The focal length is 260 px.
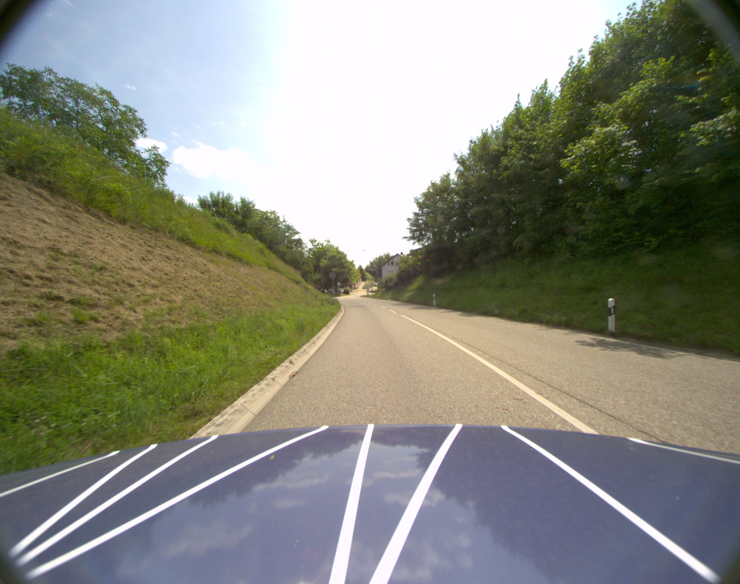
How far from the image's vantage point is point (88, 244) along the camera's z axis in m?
5.40

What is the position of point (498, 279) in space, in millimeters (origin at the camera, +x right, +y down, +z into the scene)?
(8236, -998, 16872)

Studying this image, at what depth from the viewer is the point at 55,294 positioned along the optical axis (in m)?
3.86

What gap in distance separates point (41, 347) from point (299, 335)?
5378mm

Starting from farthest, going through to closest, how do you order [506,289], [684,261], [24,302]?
[506,289]
[684,261]
[24,302]

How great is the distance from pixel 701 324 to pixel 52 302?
42.7 feet

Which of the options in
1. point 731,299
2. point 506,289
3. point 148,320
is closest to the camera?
point 148,320

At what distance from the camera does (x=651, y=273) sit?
8514 millimetres

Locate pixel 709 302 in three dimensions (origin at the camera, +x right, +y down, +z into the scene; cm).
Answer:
(885, 19, 680)

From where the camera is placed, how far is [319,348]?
7620 mm

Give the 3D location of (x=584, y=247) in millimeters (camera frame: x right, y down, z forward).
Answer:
(9581, -2103, 11676)

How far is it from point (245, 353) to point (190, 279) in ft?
11.8

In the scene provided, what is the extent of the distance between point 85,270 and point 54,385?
308 cm

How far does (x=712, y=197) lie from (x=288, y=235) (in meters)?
44.7

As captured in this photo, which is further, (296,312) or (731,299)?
(296,312)

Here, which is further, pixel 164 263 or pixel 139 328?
pixel 164 263

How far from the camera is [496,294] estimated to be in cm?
1580

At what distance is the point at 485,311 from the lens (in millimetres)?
15061

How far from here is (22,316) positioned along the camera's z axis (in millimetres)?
3211

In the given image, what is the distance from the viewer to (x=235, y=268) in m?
12.7

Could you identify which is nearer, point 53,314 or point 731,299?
point 53,314

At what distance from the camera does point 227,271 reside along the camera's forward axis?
1105 cm

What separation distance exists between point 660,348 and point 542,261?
9465 millimetres
